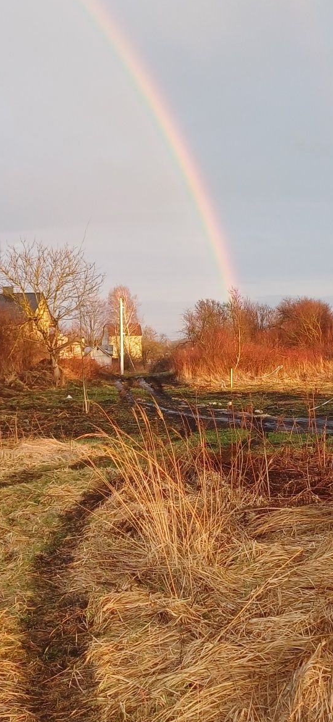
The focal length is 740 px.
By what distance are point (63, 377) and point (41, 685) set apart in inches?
938

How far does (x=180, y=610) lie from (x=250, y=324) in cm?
3399

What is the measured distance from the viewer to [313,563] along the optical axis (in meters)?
4.82

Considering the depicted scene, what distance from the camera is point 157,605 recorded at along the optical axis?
187 inches

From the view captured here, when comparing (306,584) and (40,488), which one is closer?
(306,584)

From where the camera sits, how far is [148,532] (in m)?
5.62

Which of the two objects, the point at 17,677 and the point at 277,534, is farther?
the point at 277,534

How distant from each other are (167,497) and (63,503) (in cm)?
154

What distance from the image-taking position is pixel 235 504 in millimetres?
6179

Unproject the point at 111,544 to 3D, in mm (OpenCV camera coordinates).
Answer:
(-435, 1437, 6012)

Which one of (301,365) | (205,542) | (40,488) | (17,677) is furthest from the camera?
(301,365)

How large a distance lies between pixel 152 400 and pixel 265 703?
16.1 meters

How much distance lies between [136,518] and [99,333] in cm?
2816

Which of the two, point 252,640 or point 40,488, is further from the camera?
point 40,488

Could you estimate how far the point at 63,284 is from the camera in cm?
3008

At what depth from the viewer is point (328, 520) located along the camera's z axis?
18.6 feet

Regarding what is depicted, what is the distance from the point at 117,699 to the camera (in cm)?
386

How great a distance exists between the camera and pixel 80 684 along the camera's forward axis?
4.07 meters

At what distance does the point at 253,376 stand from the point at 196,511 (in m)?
20.6

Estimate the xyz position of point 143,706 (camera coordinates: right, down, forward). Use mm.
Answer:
(-113, 1663, 3768)

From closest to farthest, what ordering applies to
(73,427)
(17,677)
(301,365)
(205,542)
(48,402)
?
(17,677), (205,542), (73,427), (48,402), (301,365)

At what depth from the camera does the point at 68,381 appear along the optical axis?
27.7 meters

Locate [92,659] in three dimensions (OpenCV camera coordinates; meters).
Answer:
(-0.40, 1.62, 4.23)
